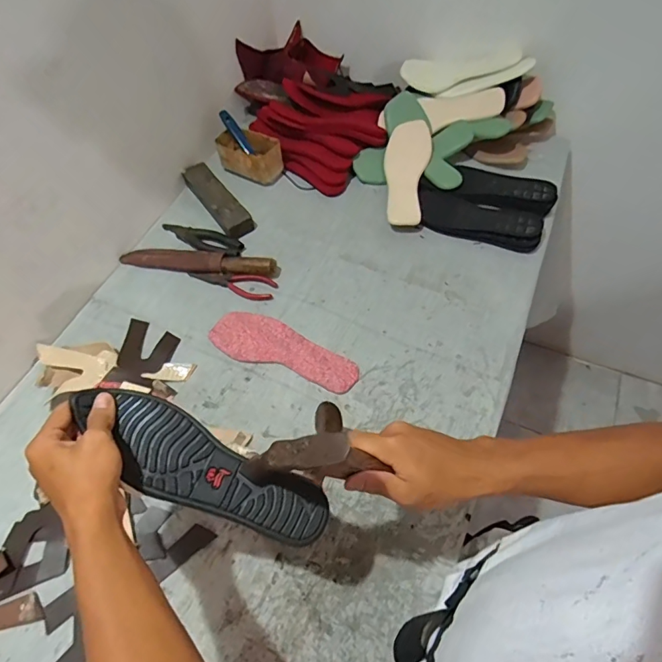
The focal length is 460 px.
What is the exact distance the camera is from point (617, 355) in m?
1.41

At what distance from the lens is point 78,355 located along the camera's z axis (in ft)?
2.29

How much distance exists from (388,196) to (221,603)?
0.69 m

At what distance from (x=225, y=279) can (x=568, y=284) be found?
100.0 centimetres

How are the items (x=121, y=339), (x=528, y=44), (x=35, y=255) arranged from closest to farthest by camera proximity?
1. (x=35, y=255)
2. (x=121, y=339)
3. (x=528, y=44)

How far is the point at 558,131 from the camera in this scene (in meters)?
0.99

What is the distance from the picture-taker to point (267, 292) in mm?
778

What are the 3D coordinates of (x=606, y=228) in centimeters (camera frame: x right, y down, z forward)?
(71.1, -26.3, 120.1)

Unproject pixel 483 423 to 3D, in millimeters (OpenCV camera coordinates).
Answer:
(210, 129, 635)

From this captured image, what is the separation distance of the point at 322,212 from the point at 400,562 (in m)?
0.61

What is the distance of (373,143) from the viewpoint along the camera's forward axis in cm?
91.2

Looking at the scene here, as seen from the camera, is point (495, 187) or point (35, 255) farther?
point (495, 187)

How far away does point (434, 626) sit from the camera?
0.45 meters

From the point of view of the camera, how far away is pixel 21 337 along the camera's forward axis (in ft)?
2.25

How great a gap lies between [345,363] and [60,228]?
0.47 meters

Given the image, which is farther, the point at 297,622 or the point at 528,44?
the point at 528,44

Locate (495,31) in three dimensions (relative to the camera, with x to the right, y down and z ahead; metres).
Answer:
(0.287, -0.521, 0.823)

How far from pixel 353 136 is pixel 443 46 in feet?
0.79

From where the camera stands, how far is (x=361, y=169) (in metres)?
0.91

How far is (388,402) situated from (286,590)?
274 millimetres

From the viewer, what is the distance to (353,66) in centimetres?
105.2

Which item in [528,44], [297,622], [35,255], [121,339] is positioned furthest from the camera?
[528,44]

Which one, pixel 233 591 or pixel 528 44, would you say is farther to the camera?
pixel 528 44
